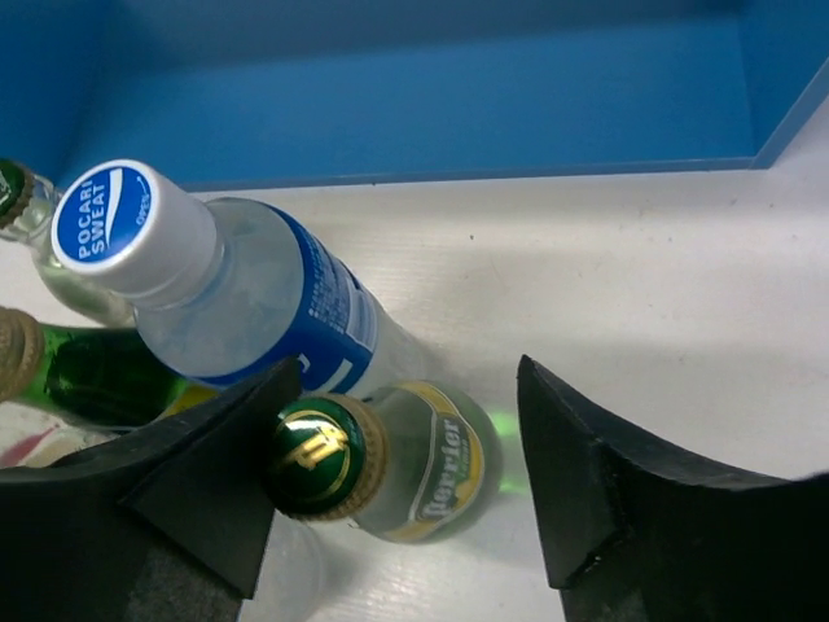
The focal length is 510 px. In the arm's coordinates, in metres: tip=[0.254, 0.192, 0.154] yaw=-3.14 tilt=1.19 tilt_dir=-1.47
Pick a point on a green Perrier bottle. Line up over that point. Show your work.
Green Perrier bottle: at (415, 460)
Going straight down, the gripper lands at: (429, 386)
Error right in the image: about 0.001 m
Error up in the image: about -0.025 m
Image right, in the arm's axes = (cos(yaw), sin(yaw)) = (cos(-3.14), sin(-3.14)) = (-1.000, -0.002)
Image up, in the arm's axes = (-sin(yaw), cos(yaw)) = (0.002, -1.000)
Move = error right * image right + error up * image up = 0.001 * (-1.000, -0.002) + (-0.025) * (0.002, -1.000) = (-0.001, 0.025) m
Goal = tip + move = (0.254, 0.192) + (-0.001, 0.025) = (0.253, 0.217) m
Distance to move = sqrt((-0.001)^2 + 0.025^2) = 0.025 m
Lined up before moving (within 0.02 m)? 0.025 >= 0.02, so no
